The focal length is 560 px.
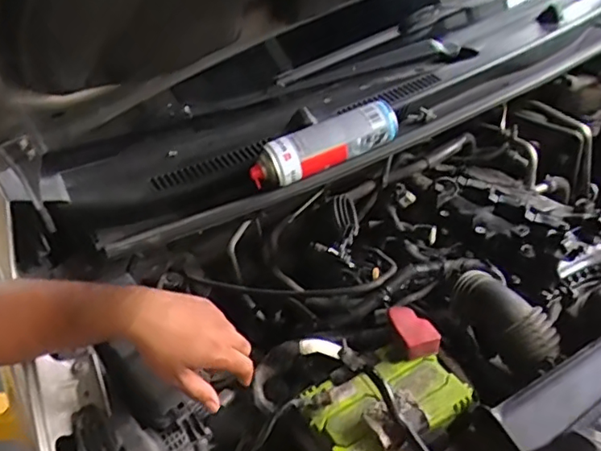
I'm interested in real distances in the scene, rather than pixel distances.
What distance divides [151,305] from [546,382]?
1.462ft

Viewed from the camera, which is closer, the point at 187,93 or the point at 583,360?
the point at 583,360

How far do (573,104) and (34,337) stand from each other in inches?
40.89

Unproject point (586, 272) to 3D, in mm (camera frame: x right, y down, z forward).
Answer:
(432, 71, 847)

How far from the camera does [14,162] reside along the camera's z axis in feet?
2.316

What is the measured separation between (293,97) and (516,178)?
482 mm

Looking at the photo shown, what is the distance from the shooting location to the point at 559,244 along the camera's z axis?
33.32 inches

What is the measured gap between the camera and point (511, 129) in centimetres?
114.3

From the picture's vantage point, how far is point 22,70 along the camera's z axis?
0.544m

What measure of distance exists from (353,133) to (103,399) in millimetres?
484

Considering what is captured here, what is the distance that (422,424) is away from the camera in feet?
2.121

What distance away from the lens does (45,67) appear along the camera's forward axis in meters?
0.554

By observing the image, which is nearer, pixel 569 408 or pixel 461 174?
pixel 569 408

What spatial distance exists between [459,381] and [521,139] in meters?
0.637

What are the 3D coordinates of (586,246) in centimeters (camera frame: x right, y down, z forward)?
(43.4, 3.2, 85.0)

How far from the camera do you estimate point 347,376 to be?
0.722 metres

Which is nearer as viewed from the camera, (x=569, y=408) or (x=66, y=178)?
(x=569, y=408)

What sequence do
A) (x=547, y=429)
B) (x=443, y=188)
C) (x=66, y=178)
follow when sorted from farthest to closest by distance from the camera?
(x=443, y=188) → (x=66, y=178) → (x=547, y=429)

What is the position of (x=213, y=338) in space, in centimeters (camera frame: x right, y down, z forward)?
(-8.9, 11.5, 57.0)

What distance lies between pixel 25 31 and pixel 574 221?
0.829 m

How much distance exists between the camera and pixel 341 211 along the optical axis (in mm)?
904

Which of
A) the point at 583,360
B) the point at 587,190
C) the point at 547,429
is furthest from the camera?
the point at 587,190

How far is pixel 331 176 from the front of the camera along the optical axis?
33.07 inches
